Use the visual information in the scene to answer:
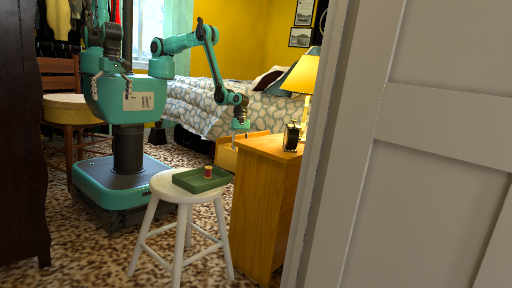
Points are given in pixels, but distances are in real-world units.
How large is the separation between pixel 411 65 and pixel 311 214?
0.52m

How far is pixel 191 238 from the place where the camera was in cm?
155.2

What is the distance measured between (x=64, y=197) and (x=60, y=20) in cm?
116.8

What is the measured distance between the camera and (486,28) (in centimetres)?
58.1

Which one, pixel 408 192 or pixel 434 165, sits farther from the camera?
pixel 408 192

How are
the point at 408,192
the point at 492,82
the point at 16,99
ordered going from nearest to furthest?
the point at 492,82 < the point at 408,192 < the point at 16,99

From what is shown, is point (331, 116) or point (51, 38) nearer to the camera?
point (331, 116)

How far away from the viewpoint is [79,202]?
1.68m

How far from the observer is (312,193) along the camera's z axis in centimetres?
91.8

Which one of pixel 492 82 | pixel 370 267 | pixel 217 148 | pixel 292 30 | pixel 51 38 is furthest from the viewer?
pixel 292 30

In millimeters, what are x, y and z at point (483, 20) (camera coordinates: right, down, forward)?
(454, -246, 583)

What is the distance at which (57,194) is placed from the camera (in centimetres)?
182.2

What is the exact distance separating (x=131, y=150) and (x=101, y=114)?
0.25 meters

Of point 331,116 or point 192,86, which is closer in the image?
point 331,116

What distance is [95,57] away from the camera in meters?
1.36

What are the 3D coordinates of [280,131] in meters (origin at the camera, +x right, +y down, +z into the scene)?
(0.172, -0.088, 2.054)

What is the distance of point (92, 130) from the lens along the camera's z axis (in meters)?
2.40

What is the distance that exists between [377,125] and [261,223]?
2.271 ft

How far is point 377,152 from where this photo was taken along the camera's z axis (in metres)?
0.75

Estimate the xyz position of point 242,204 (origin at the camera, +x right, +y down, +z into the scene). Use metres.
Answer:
(-0.060, 0.267, 1.292)

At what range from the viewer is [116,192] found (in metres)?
1.45

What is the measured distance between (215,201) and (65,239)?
0.83 meters

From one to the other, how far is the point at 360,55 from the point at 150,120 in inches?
49.65
